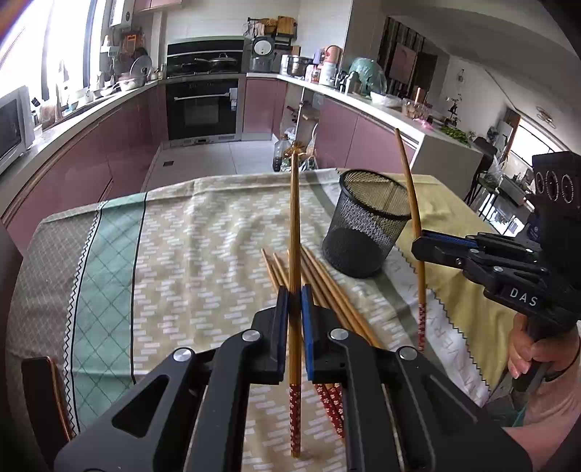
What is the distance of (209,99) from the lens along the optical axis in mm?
1880

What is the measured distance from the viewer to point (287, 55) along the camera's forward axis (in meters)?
1.732

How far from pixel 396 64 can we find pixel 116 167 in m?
3.981

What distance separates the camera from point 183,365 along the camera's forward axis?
6.1 cm

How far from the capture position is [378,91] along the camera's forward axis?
4.582 feet

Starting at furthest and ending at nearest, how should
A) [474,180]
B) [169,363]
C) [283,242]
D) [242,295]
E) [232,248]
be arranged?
[474,180] > [283,242] > [232,248] > [242,295] > [169,363]

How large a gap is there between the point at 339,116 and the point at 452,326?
1.234 metres

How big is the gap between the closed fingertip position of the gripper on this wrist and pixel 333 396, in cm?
10.9

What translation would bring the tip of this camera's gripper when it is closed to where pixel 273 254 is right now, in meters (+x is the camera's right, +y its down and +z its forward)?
(-0.023, -0.011, 0.134)

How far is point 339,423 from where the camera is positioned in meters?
0.134

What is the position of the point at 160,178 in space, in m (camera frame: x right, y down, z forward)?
(-1.136, -0.478, 1.637)

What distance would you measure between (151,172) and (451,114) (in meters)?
5.364

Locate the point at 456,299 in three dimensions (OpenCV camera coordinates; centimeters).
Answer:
(22.7, 9.0, 24.1)

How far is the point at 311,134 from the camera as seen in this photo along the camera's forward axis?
167.6 cm

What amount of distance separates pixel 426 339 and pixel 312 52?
257.6 cm

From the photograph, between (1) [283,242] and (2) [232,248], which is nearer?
(2) [232,248]

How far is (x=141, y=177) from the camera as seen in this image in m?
1.375

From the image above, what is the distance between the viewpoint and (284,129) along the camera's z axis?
2050 mm

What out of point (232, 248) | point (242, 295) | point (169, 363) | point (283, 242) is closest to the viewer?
point (169, 363)

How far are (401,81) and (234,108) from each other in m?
2.888

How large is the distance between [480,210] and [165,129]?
4.401 metres

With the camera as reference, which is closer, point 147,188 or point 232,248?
point 232,248

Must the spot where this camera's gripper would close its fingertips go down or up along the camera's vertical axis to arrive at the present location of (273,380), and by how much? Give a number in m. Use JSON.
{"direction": "down", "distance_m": 0.018}

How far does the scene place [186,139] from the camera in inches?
82.41

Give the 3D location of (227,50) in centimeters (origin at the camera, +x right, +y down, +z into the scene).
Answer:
(-73.3, -206.6, 179.8)

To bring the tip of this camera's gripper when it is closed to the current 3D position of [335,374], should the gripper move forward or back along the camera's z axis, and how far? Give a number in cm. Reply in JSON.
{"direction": "back", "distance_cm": 6.5}

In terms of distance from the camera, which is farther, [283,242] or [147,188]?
[147,188]
